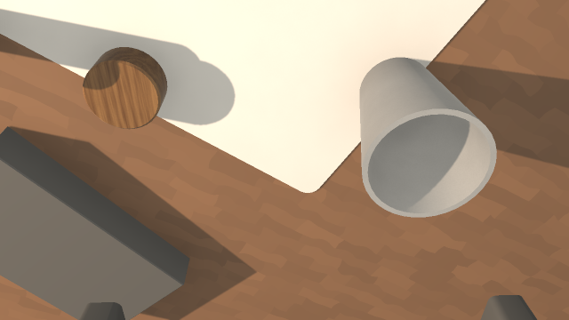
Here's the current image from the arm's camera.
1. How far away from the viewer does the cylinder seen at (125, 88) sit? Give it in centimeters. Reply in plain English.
Measured from the camera, the cylinder seen at (125, 88) is 28.7 centimeters away.
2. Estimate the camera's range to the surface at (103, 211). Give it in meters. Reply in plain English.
The surface at (103, 211) is at a depth of 0.354 meters.
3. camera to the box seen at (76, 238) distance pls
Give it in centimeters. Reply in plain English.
The box seen at (76, 238) lies at roughly 34.9 centimeters from the camera.
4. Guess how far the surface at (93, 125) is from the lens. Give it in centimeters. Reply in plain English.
The surface at (93, 125) is at a depth of 33.0 centimeters.
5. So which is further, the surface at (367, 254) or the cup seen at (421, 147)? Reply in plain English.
Of the surface at (367, 254) and the cup seen at (421, 147), the camera is farther from the surface at (367, 254).
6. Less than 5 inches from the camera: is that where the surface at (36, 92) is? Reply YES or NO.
NO
